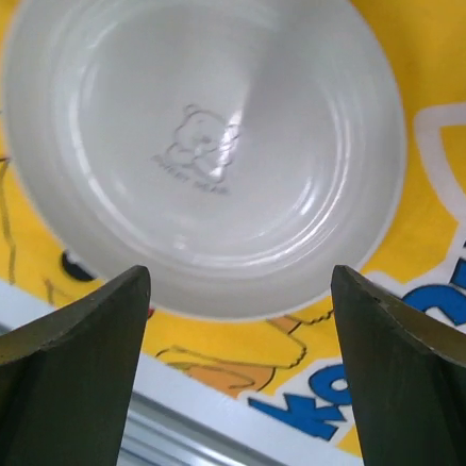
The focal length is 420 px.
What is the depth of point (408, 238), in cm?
22.4
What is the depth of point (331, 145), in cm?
20.1
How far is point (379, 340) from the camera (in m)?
0.10
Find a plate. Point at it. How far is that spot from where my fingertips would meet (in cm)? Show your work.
Where the fingertips would meet: pixel (239, 270), depth: about 14.9 cm
Plate: pixel (202, 136), depth: about 21.4 cm
Ahead = object depth - fingertip depth = 21.4 - 14.9 = 6.5 cm
Right of the fingertips: about -2.1 cm
Down from the fingertips: about -6.0 cm
Distance = sqrt(ahead^2 + right^2 + down^2) = sqrt(6.5^2 + (-2.1)^2 + (-6.0)^2) = 9.1 cm
